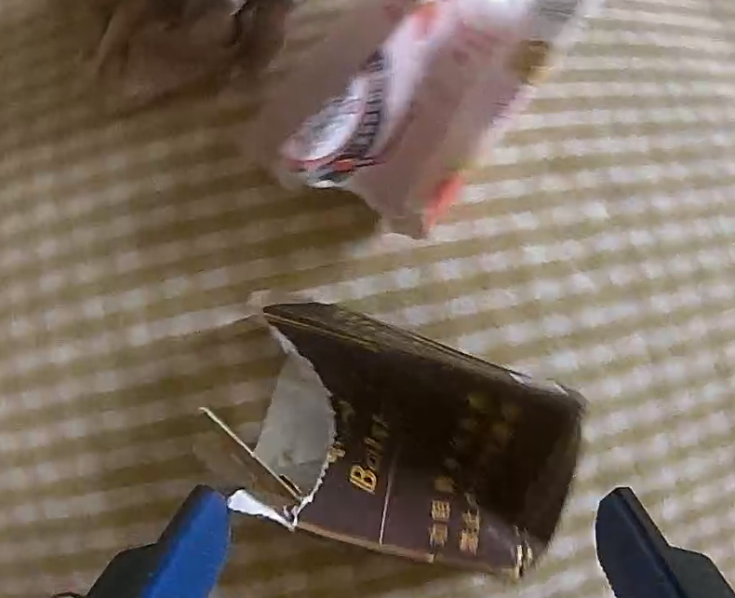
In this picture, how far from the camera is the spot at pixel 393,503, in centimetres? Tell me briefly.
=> The depth of the spot at pixel 393,503 is 11.7 centimetres.
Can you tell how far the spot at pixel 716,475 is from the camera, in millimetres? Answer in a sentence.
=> From the lens, the spot at pixel 716,475 is about 141 millimetres away.
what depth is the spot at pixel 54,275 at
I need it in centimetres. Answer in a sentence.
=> The spot at pixel 54,275 is at a depth of 13.8 centimetres.
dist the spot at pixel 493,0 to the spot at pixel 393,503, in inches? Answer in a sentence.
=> Measured point to point, the spot at pixel 493,0 and the spot at pixel 393,503 are 5.0 inches apart.
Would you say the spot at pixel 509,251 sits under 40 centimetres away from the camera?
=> Yep
